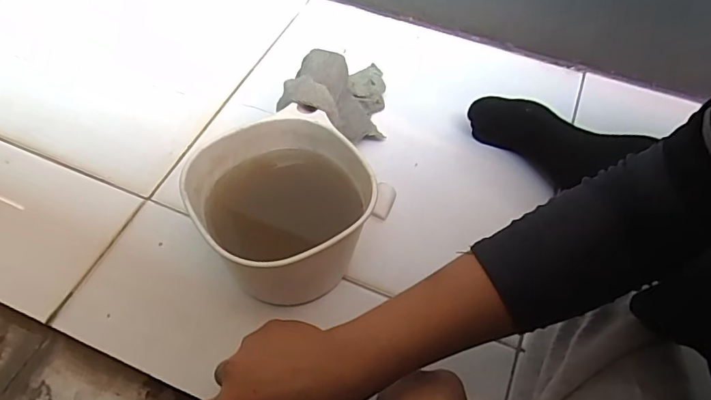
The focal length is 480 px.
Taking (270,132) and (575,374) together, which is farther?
(270,132)

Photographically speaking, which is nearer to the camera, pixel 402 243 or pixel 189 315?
pixel 189 315

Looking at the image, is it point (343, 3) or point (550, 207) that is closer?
point (550, 207)

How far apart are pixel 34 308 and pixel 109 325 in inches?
2.90

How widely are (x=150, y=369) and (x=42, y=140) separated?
31.1 cm

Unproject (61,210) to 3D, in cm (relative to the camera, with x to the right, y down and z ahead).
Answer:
(-30.7, 1.1, 50.6)

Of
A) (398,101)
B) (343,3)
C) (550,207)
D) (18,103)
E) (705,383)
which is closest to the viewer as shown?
(550,207)

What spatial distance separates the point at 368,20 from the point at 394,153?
0.26m

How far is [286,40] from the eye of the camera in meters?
0.67

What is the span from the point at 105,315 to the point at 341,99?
0.30 meters

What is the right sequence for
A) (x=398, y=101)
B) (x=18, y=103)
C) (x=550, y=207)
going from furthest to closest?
1. (x=398, y=101)
2. (x=18, y=103)
3. (x=550, y=207)

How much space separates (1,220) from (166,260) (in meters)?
0.18

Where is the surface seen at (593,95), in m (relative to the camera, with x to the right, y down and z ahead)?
(0.314, -0.138, 0.638)

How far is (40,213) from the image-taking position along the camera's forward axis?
50.3 cm

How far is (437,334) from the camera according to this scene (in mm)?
311

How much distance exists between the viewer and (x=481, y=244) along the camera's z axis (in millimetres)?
340

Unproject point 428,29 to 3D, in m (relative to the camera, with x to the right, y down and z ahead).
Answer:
(0.101, -0.237, 0.673)

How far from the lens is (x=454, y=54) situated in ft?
2.25

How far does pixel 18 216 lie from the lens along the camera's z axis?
1.642ft

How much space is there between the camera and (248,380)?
0.32m

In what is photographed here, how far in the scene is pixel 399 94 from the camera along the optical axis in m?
0.77

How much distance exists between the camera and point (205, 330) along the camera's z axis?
438 millimetres

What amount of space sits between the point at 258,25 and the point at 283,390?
2.144 ft
